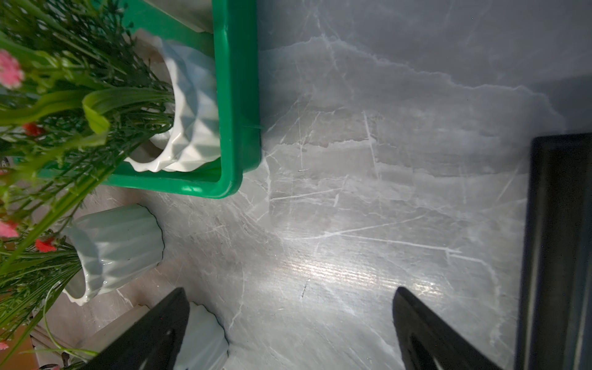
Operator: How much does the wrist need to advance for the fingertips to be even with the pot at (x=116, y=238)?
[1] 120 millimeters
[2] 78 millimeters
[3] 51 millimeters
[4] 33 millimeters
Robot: 1
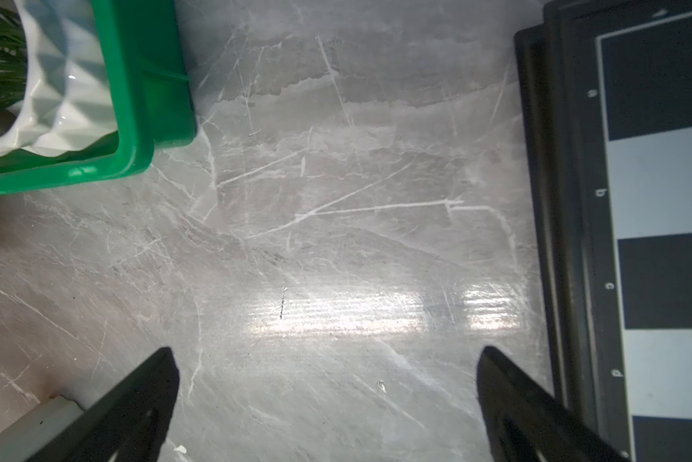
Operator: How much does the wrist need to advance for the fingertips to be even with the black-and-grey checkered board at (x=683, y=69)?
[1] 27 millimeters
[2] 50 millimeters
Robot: 2
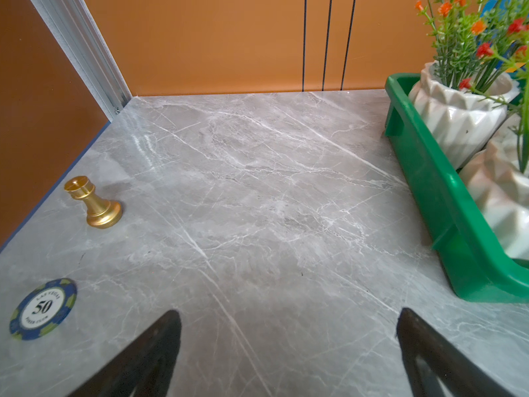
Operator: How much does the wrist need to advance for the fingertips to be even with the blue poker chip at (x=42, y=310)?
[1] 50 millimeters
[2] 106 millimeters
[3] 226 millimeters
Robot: 1
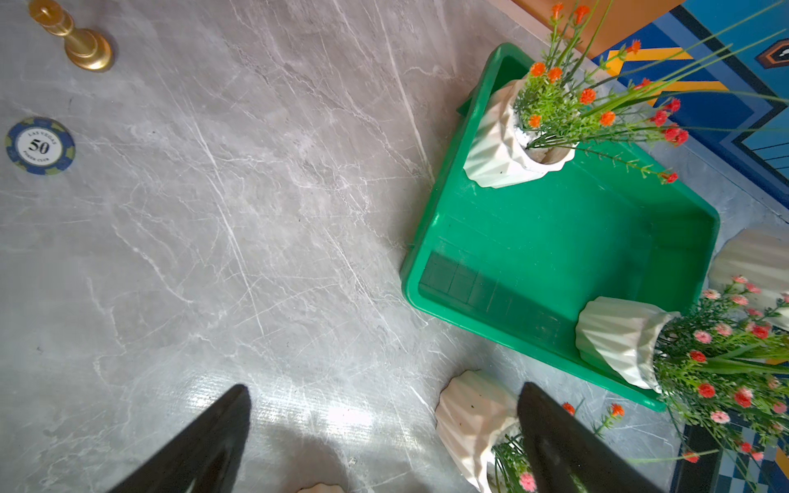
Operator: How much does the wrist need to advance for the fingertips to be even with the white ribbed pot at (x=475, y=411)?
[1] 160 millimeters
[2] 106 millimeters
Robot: 2
